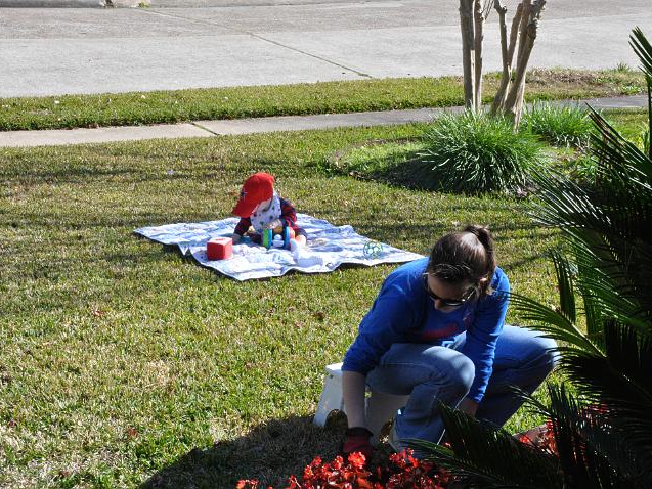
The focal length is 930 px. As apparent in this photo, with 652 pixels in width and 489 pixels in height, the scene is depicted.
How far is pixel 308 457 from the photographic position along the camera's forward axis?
153 inches

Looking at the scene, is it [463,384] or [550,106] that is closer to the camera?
[463,384]

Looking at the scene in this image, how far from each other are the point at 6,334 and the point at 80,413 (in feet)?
3.60

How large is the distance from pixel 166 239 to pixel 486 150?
328 centimetres

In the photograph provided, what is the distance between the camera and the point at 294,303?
557 cm

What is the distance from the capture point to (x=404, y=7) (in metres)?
23.0

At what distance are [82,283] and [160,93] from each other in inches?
268

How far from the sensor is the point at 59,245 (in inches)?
254

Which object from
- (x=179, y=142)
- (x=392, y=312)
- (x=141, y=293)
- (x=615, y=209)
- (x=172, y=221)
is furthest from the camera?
(x=179, y=142)

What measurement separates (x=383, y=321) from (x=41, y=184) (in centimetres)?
534

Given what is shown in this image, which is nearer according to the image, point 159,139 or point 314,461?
point 314,461

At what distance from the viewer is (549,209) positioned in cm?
231

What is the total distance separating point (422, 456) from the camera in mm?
2871

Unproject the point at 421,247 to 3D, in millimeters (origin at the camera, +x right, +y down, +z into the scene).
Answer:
(681, 18, 6659)

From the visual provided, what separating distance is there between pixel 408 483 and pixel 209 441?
52.1 inches

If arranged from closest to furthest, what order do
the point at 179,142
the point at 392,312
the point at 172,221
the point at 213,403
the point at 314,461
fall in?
the point at 314,461 < the point at 392,312 < the point at 213,403 < the point at 172,221 < the point at 179,142

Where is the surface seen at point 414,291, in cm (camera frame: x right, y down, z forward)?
(33, 17, 345)

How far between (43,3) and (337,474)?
19.7m

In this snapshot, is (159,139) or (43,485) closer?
(43,485)

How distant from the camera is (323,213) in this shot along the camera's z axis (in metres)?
7.52

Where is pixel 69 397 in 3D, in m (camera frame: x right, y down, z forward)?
(-1.17, 0.70, 4.28)

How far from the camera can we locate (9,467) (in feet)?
12.2

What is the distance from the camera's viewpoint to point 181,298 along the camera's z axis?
5576 millimetres
